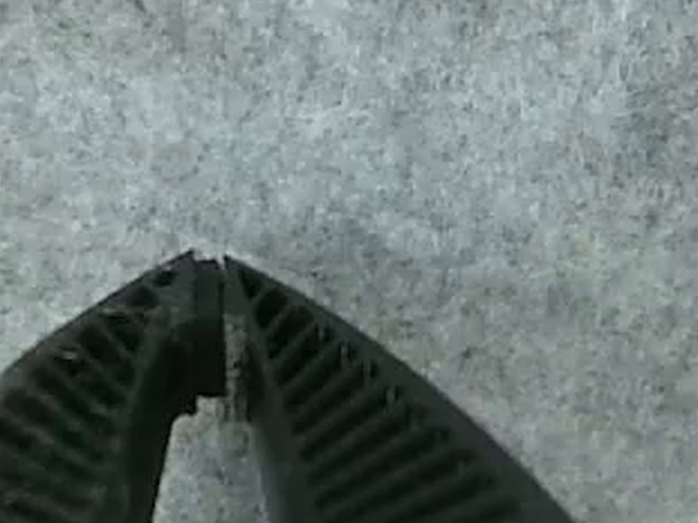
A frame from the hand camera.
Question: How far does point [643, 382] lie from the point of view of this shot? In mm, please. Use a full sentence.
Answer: Seen from the camera, point [643, 382] lies at a depth of 144 millimeters.

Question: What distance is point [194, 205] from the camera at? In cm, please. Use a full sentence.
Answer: The estimated depth of point [194, 205] from the camera is 13.5 centimeters.

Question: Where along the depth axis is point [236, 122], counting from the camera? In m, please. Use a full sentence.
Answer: The camera sees point [236, 122] at a depth of 0.134 meters.

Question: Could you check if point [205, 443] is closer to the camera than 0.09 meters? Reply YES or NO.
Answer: NO

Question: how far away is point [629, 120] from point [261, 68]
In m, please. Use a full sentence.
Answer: The estimated distance from point [629, 120] to point [261, 68] is 0.051 meters.

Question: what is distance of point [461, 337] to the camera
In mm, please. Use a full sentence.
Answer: Point [461, 337] appears at a camera distance of 141 millimeters.

